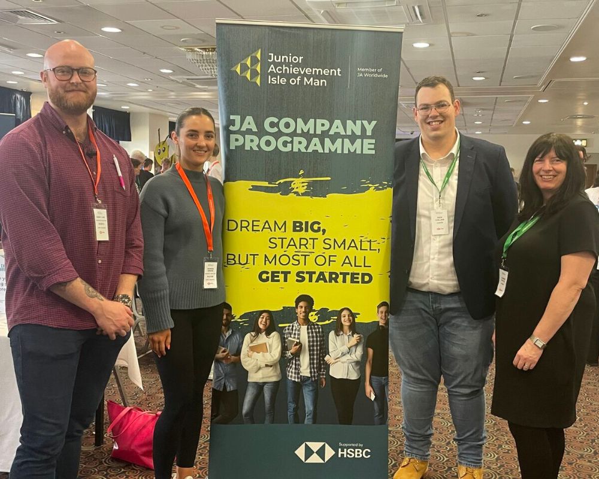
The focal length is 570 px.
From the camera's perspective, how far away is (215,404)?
2.09 meters

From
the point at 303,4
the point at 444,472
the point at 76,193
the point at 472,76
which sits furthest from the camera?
the point at 472,76

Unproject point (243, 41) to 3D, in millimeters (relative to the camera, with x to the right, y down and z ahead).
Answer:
(-193, -683, 1977)

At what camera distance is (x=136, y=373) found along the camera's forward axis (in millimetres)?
2729

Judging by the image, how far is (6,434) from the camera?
236 centimetres

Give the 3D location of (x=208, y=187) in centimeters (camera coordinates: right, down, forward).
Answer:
(-33, -19, 206)

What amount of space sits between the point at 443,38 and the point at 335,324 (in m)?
5.30

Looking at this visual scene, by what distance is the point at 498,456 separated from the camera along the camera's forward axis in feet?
9.24

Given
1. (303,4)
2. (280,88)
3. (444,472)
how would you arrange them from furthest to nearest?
(303,4) > (444,472) > (280,88)

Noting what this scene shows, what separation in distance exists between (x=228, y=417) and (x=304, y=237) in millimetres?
714

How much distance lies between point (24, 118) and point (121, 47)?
5.65 metres

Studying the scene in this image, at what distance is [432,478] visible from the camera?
8.41 ft

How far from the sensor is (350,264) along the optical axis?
2.05 meters

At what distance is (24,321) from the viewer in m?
1.63

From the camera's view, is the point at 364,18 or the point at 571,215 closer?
the point at 571,215

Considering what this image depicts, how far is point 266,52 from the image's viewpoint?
1985 mm

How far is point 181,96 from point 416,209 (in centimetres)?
1035

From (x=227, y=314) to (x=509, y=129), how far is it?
16.5 metres

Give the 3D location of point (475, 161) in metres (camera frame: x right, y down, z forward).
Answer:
(0.68, -0.30, 2.21)

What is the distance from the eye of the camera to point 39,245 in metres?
1.59

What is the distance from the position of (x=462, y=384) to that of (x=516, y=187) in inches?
31.8

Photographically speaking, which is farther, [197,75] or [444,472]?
[197,75]

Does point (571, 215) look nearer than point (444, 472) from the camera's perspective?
Yes
